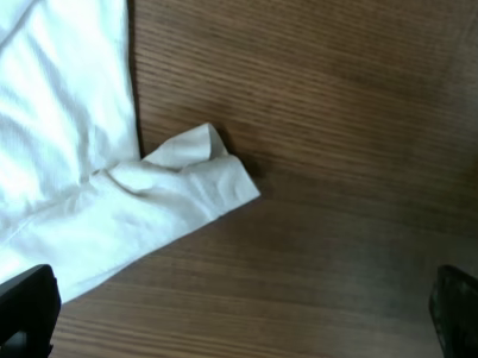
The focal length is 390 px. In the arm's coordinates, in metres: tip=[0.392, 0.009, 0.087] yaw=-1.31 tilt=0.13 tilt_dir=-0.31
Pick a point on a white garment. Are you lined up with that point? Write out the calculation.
White garment: pixel (0, 95)
Spot straight below the gripper: (234, 162)
Error right in the image ≈ -0.100 m
Error up in the image ≈ 0.027 m
Image right, in the arm's axes = (cos(yaw), sin(yaw)) = (cos(-1.31), sin(-1.31)) = (0.258, -0.966)
Image up, in the arm's axes = (-sin(yaw), cos(yaw)) = (0.966, 0.258)
Move = error right · image right + error up · image up = -0.100 · (0.258, -0.966) + 0.027 · (0.966, 0.258) = (0.000, 0.104) m
Target = tip + move = (0.392, 0.009) + (0.000, 0.104) = (0.392, 0.113) m
Length of the move = √(0.000² + 0.104²) = 0.104 m
Lined up (within 0.02 m)? 0.104 ≥ 0.02, so no
